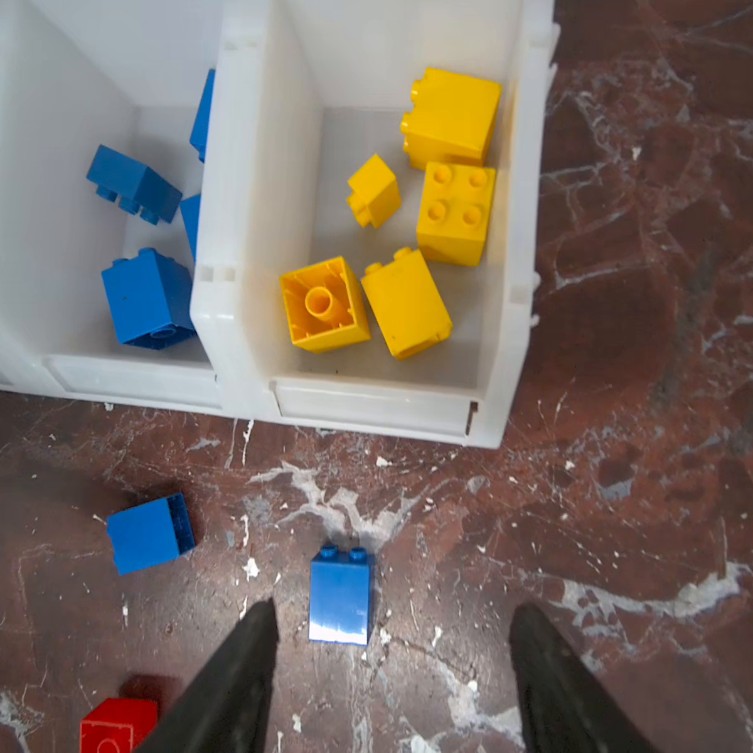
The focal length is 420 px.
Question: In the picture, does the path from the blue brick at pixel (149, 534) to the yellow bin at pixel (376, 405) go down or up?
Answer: Up

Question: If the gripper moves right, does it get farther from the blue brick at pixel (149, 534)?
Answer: Yes

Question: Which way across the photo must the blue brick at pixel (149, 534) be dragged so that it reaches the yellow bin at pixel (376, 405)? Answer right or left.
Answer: Right

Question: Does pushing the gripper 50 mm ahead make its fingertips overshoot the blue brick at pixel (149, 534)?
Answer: No

